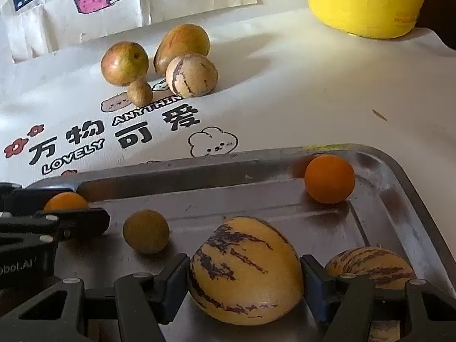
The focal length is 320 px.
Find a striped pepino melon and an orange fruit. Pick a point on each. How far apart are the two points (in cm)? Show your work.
Striped pepino melon: at (244, 274), depth ≈ 11.7 cm
Orange fruit: at (330, 175), depth ≈ 20.1 cm
Offset in the image plane ≈ 6.8 cm
Depth offset = 20.1 - 11.7 = 8.4 cm
Total distance = sqrt(offset in the image plane^2 + depth offset^2) = sqrt(6.8^2 + 8.4^2) = 10.8 cm
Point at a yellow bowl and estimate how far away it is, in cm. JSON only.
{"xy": [349, 3], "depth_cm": 35.4}
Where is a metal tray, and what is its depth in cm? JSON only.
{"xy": [194, 193], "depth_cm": 22.6}
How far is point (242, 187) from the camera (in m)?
0.228
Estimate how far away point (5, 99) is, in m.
0.349
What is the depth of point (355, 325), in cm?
6.6
